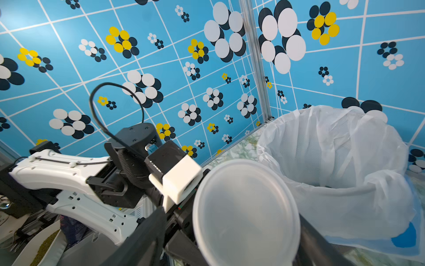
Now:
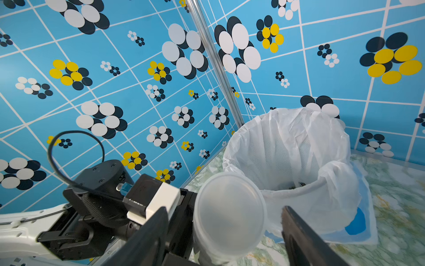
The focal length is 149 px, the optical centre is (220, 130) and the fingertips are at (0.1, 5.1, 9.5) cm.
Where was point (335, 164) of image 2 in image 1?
[388, 174]
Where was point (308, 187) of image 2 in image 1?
[354, 190]
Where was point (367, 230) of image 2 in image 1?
[417, 246]
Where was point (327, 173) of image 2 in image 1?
[377, 180]
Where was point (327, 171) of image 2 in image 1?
[378, 178]
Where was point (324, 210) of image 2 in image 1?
[365, 217]
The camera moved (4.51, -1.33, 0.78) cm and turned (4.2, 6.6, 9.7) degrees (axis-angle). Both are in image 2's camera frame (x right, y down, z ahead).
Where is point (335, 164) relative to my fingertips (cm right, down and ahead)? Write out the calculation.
Same point in image 1: (388, 174)
Lens distortion: small
With the camera's turn undone = (388, 174) rotated by (-4.2, -6.6, -9.7) degrees = (361, 155)
Shift in x = 361 − 335 = 26 px
Pixels from centre = 361 − 220 = 141 px
Depth = (focal length × move right − pixels from centre × move ahead) ÷ shift = (149 × 4.51 − 141 × 0.78) ÷ 26 = (671.99 − 109.98) ÷ 26 = 562.01 ÷ 26 = 21.6 cm
Right of the camera ≈ 16.6 cm
Down from the camera ≈ 4.7 cm
Offset = (right, down, depth) − fingertips = (16.6, 4.7, 21.6) − (0.1, 5.1, 9.5) = (16.5, -0.4, 12.1) cm
Is that point where the fingertips would close? no
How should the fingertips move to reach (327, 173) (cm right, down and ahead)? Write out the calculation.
Same point in image 1: (377, 180)
Lens distortion: small
With the camera's turn undone = (377, 180) rotated by (-4.2, -6.6, -9.7) degrees = (353, 163)
Shift in x = 353 − 327 = 26 px
Pixels from centre = 353 − 220 = 133 px
Depth = (focal length × move right − pixels from centre × move ahead) ÷ shift = (149 × 4.51 − 133 × 0.78) ÷ 26 = (671.99 − 103.74) ÷ 26 = 568.25 ÷ 26 = 21.9 cm
Right of the camera ≈ 15.7 cm
Down from the camera ≈ 5.9 cm
Offset = (right, down, depth) − fingertips = (15.7, 5.9, 21.9) − (0.1, 5.1, 9.5) = (15.6, 0.8, 12.4) cm
Is that point where the fingertips would close? no
